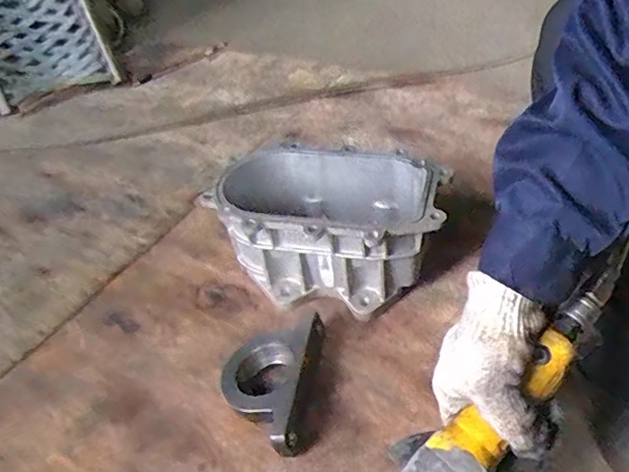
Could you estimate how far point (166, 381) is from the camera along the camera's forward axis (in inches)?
23.10

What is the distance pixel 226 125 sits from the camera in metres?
0.993

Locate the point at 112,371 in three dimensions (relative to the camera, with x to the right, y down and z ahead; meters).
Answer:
(-0.221, 0.151, 0.609)

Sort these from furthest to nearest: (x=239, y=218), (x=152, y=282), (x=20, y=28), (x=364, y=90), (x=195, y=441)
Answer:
1. (x=20, y=28)
2. (x=364, y=90)
3. (x=152, y=282)
4. (x=239, y=218)
5. (x=195, y=441)

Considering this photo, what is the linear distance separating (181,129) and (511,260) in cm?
78.7

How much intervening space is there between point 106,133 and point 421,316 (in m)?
0.746

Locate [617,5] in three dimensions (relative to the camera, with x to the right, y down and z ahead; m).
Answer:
(0.181, -0.138, 0.302)

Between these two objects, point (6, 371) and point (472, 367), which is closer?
point (472, 367)

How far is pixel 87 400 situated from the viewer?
1.906ft

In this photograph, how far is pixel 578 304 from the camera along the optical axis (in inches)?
15.08

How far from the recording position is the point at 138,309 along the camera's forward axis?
676mm

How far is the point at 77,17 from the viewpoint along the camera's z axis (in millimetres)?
1158

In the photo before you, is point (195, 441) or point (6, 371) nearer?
point (195, 441)

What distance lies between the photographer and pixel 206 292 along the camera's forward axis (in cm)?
67.9

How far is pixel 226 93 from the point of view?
109.3 centimetres

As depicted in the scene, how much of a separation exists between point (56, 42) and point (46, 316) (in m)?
0.726

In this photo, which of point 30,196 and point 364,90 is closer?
point 30,196

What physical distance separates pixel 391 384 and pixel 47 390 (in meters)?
0.374

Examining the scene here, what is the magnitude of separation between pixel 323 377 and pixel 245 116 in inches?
23.68

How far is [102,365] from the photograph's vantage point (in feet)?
2.030

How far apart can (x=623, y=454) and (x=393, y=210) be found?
0.384 m

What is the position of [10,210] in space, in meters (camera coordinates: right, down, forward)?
(-0.475, -0.038, 0.892)

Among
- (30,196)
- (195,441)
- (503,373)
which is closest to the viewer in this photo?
(503,373)
